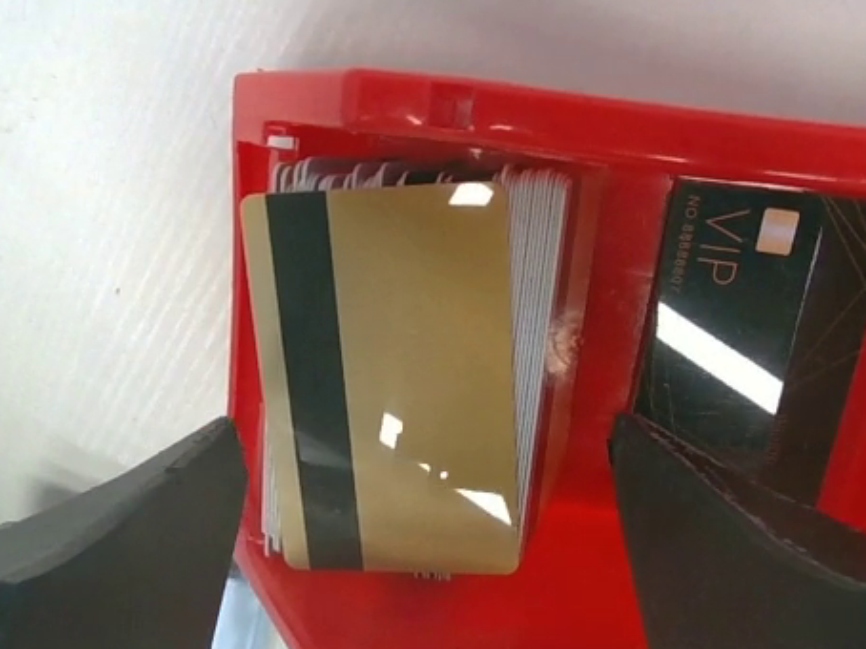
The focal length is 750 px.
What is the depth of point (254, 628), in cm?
24.6
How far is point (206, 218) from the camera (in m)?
0.212
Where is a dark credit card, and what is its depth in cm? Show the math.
Pixel: (769, 272)
Edge pixels: (655, 299), (857, 356)
Size in the image = √((857 − 655)² + (356 − 299)²) = 210 px
Real size ≈ 5.5 cm
Distance = focal length × real size ÷ size in the image = 750 × 5.5 ÷ 210 = 19.6 cm
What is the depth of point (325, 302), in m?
0.155
